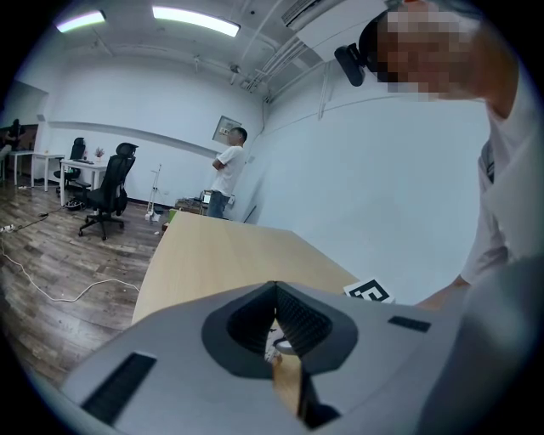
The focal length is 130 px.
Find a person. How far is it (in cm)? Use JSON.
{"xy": [228, 170], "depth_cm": 145.5}
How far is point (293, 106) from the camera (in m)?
1.671
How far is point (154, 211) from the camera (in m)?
1.897
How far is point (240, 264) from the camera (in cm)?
49.4
